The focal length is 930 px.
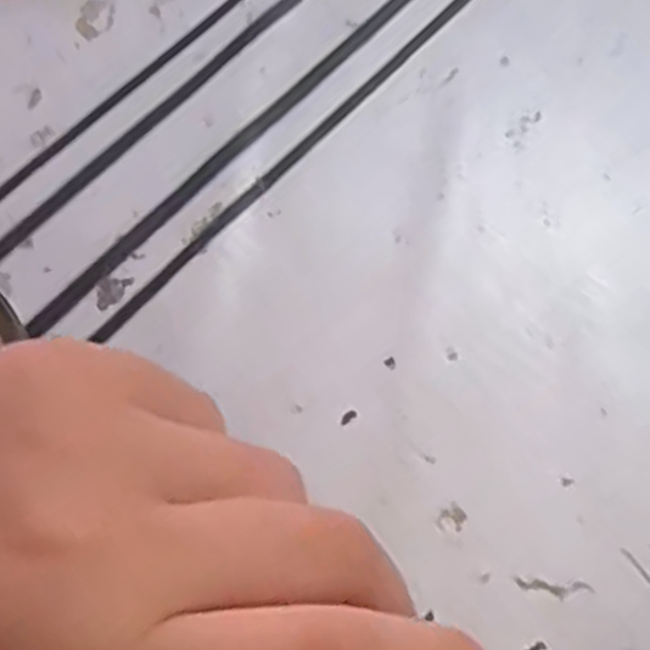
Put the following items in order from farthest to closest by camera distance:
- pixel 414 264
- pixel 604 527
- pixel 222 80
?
1. pixel 222 80
2. pixel 414 264
3. pixel 604 527

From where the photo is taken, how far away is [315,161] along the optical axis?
1.174ft

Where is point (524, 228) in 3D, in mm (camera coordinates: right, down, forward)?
(70, -36, 348)

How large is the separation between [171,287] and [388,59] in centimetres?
13.7

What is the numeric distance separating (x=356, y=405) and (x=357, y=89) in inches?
5.34

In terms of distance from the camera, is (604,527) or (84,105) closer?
(604,527)

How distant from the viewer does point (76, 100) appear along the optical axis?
36.6cm

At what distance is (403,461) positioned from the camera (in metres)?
0.308

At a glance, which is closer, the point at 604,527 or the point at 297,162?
the point at 604,527

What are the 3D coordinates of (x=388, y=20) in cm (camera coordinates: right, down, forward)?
(2.7, -13.0, 39.4)

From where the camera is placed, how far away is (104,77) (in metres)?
0.373

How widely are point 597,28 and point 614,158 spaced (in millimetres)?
66

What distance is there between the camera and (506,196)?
1.161 feet

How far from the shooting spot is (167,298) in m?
0.328

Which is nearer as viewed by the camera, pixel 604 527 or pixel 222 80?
pixel 604 527

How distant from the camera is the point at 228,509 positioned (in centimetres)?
15.9

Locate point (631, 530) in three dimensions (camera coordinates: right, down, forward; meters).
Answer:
(0.089, 0.060, 0.303)

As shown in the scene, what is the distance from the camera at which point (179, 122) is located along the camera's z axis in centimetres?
36.3

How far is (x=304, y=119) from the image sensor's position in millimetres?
367

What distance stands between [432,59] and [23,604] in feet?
0.990

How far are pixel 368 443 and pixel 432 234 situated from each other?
8.2cm

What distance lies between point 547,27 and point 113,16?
183mm

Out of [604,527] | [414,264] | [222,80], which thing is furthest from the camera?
[222,80]
